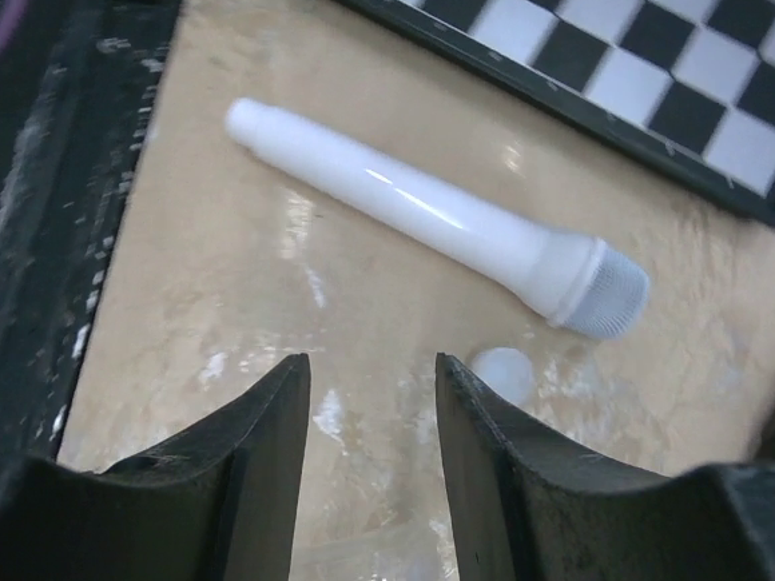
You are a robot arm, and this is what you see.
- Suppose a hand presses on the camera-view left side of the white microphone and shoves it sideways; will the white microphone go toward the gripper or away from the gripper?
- away from the gripper
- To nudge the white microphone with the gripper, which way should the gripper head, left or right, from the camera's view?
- right
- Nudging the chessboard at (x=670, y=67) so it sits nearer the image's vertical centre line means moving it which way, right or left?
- left
